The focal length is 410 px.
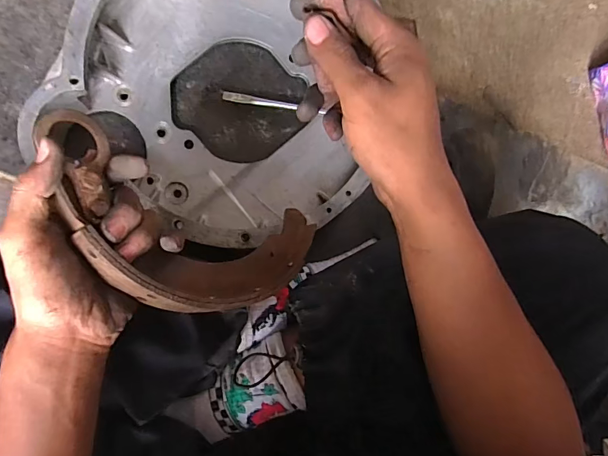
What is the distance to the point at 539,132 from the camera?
0.57 metres

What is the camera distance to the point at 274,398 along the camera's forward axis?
396 mm

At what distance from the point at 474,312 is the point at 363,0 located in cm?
21.6

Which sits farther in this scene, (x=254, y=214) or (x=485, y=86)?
(x=485, y=86)

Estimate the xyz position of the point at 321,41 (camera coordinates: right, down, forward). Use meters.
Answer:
(0.011, -0.116, 0.274)

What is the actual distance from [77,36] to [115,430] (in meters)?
0.39

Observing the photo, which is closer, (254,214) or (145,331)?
(145,331)

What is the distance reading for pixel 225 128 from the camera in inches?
20.68

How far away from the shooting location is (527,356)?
27.8 cm

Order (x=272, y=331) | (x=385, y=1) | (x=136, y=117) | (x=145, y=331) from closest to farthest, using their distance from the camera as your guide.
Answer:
(x=145, y=331), (x=272, y=331), (x=136, y=117), (x=385, y=1)

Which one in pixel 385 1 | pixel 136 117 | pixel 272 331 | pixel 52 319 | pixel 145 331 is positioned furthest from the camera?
pixel 385 1

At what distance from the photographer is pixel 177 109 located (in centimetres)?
52.0

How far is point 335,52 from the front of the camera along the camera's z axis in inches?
10.58

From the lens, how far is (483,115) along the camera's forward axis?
1.848 feet

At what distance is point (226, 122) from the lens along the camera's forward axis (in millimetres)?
527

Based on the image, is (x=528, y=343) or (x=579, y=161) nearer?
(x=528, y=343)

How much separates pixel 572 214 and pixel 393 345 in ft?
1.19

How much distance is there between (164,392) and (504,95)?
557 millimetres

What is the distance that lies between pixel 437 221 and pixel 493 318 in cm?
8.1

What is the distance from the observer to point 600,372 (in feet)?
1.11

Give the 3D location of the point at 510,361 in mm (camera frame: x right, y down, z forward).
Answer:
(143, 93, 272)

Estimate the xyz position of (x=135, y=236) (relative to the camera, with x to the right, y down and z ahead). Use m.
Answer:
(-0.115, 0.008, 0.282)

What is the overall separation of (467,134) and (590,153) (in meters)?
0.25
